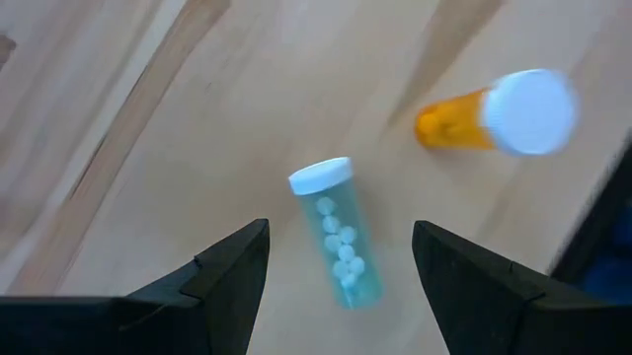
The camera is separated from the orange bottle at x=494, y=112 by 0.097 meters.
The camera is separated from the pale green bottle at x=340, y=237 by 0.143 meters.
Judging by the wrist camera, the tool tip reaches alignment with the orange bottle at x=494, y=112 by moving up.
Pointing the fingers straight at the pale green bottle at x=340, y=237 calls for a shift of 0.000 meters left and 0.018 meters down.
To line up with the orange bottle at x=494, y=112, the gripper must shift right.
